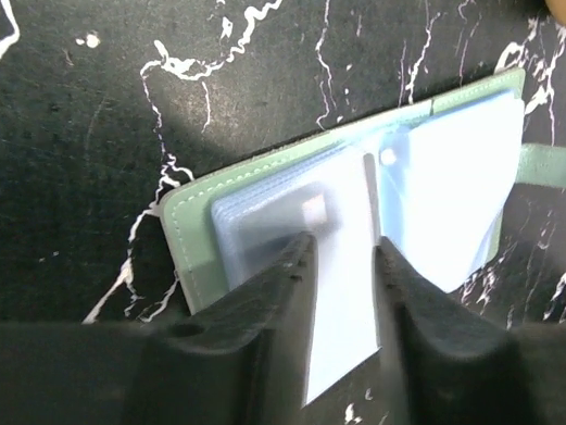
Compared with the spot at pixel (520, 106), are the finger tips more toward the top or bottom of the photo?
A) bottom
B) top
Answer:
A
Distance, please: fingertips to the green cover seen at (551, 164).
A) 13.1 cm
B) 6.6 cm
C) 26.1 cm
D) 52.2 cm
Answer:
A
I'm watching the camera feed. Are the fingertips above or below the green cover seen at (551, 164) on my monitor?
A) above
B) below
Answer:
B
